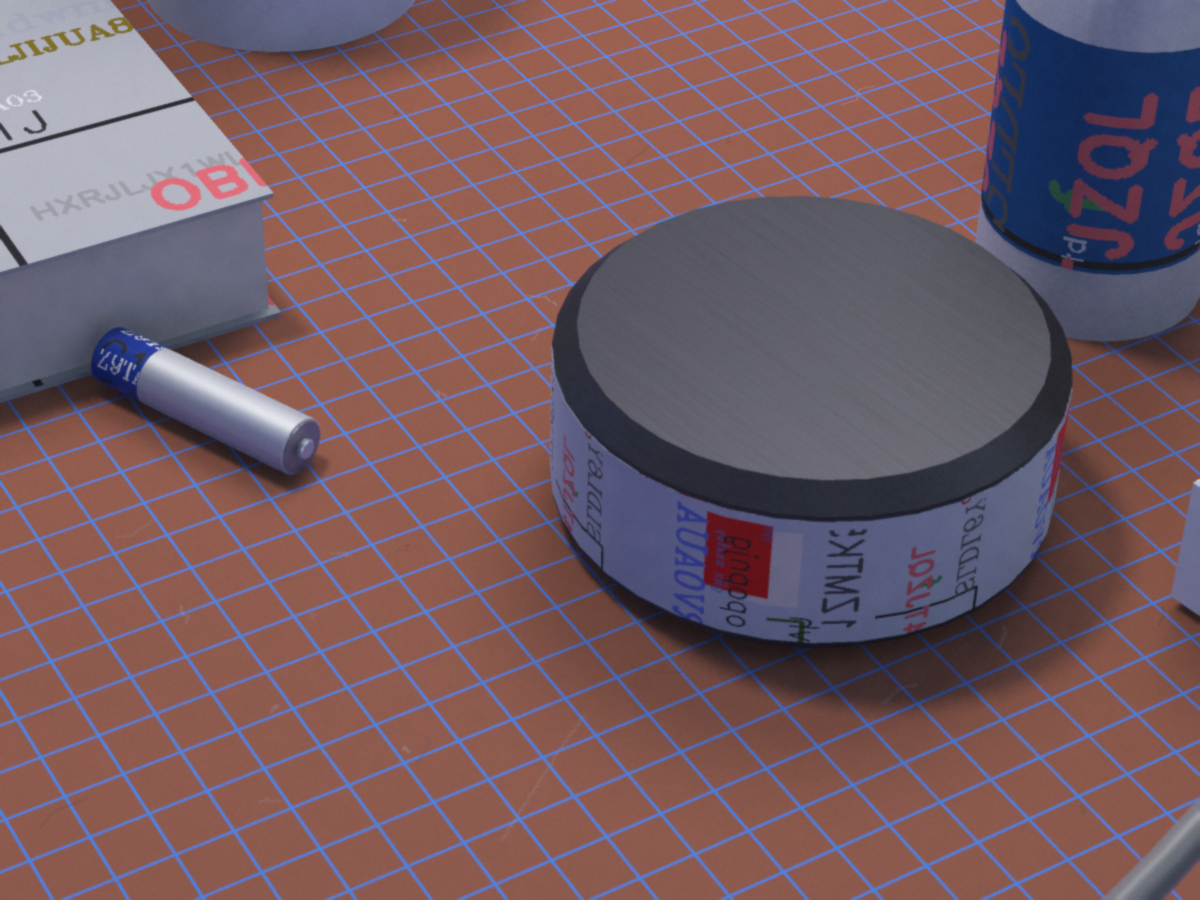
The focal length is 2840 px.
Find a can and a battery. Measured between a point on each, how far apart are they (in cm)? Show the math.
Can: pixel (807, 420), depth ≈ 44.3 cm
Battery: pixel (206, 400), depth ≈ 48.6 cm
Gap across the image ≈ 10.0 cm
Depth gap = 48.6 - 44.3 = 4.3 cm
Straight-line distance = √(gap across the image² + depth gap²) = √(10.0² + 4.3²) = 10.9 cm
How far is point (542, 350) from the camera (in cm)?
51.4
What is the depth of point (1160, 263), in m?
0.511
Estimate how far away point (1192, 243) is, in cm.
51.3
